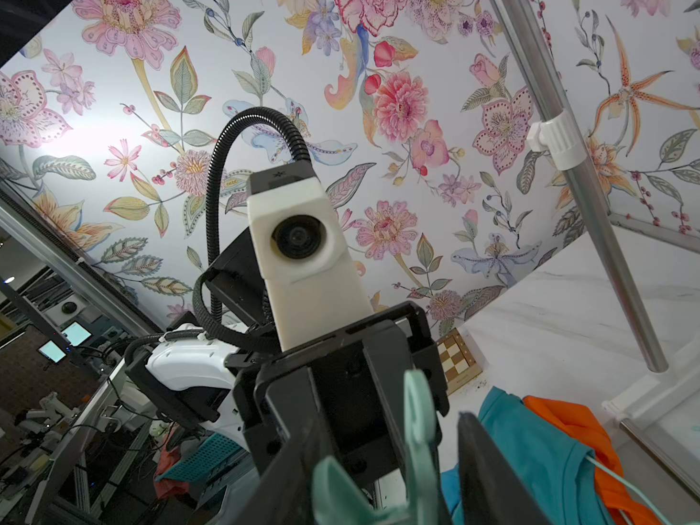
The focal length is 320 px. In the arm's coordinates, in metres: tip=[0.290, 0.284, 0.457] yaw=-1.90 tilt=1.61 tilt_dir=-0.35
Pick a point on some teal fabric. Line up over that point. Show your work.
Teal fabric: pixel (546, 456)
Going straight down, the gripper lands: below the picture
Gap right in the picture ~ 0.008 m
Gap up in the picture ~ 0.176 m
Picture right, in the arm's axes = (cos(yaw), sin(yaw)) = (cos(-1.90), sin(-1.90)) = (-0.323, -0.946)
Picture up, in the arm's axes = (-sin(yaw), cos(yaw)) = (0.946, -0.323)
Move = gap right * picture right + gap up * picture up = 0.008 * (-0.323, -0.946) + 0.176 * (0.946, -0.323) = (0.164, -0.064) m
Goal = tip + move = (0.290, 0.284) + (0.164, -0.064) = (0.454, 0.220) m
Length of the move = sqrt(0.164**2 + (-0.064)**2) = 0.176 m
Lined up to begin with (within 0.02 m)? 0.176 >= 0.02, so no
